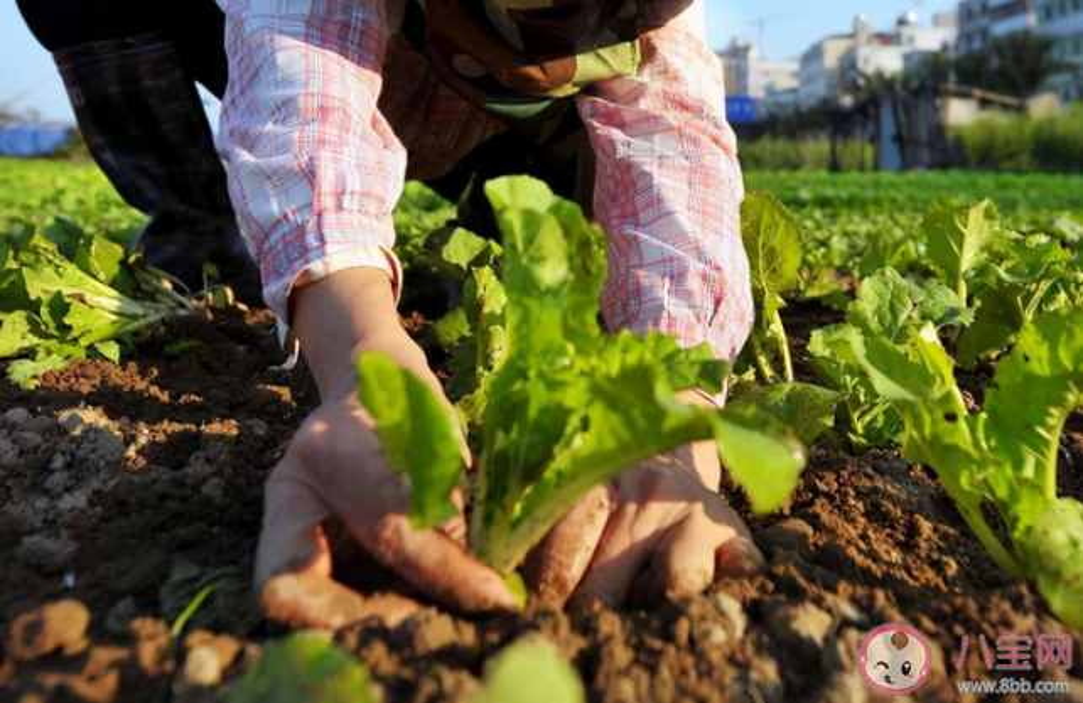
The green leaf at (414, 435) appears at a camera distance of 69.8 centimetres.
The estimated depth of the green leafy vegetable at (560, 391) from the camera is 72.9 centimetres.
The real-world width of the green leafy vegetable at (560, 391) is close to 23.0 centimetres.
